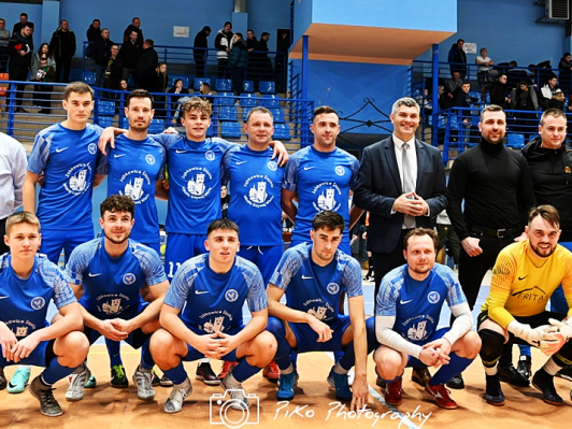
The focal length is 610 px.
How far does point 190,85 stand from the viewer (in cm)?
1557

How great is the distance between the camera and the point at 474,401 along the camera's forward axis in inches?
162

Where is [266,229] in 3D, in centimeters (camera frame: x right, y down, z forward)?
(-15, 12, 468)

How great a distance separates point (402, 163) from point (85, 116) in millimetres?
2386

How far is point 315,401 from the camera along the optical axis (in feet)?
13.4

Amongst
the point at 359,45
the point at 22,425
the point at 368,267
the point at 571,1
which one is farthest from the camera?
the point at 571,1

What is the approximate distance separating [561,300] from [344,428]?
2.13 metres

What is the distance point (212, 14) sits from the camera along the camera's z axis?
55.0 ft

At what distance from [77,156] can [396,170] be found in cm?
235

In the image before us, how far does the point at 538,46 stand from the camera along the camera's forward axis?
17.4 meters

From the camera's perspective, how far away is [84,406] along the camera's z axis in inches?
154

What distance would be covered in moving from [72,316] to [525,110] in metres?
12.7

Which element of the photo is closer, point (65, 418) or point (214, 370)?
point (65, 418)

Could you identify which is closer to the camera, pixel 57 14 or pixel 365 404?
pixel 365 404

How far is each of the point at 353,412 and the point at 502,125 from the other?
2.43 metres

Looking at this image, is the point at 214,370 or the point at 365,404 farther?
the point at 214,370

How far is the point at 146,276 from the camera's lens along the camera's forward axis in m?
4.15

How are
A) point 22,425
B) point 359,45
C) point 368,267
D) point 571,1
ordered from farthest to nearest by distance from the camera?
point 571,1 > point 359,45 > point 368,267 > point 22,425

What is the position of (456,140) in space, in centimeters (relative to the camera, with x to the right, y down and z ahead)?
(413, -180, 1468)

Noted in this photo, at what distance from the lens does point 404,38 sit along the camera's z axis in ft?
44.9

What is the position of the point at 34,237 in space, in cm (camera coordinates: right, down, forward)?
(-150, 14, 373)

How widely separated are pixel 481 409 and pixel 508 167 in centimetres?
182

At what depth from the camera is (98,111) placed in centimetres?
1236
